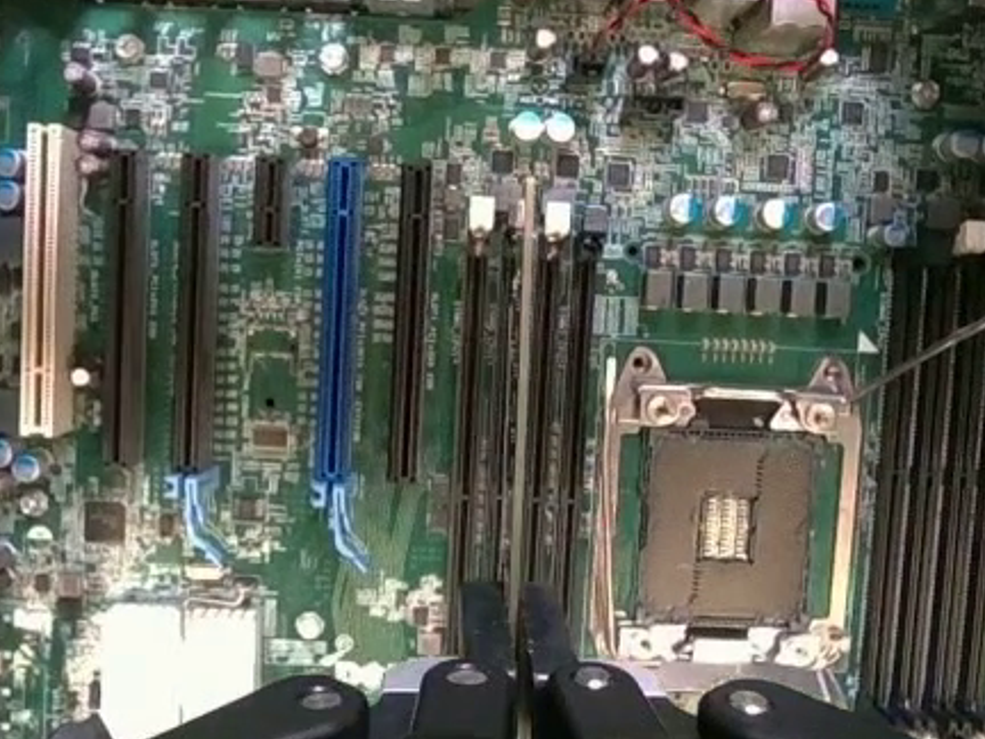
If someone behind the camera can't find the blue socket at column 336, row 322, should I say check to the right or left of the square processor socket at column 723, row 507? left
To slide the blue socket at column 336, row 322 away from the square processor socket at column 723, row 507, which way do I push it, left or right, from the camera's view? left
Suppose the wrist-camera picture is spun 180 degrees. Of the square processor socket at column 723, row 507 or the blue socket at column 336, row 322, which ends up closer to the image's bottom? the blue socket
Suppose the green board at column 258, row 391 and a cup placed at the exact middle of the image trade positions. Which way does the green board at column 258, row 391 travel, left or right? right
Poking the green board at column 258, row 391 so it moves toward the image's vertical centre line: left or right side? left
